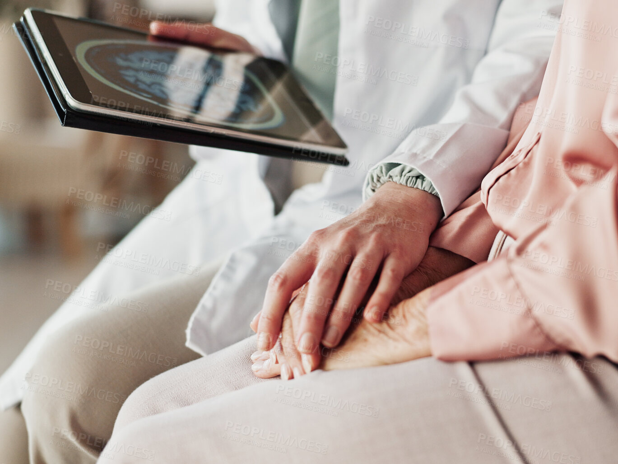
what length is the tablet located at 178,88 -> Around 230 mm long.
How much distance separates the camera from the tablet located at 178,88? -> Estimated at 522 mm.
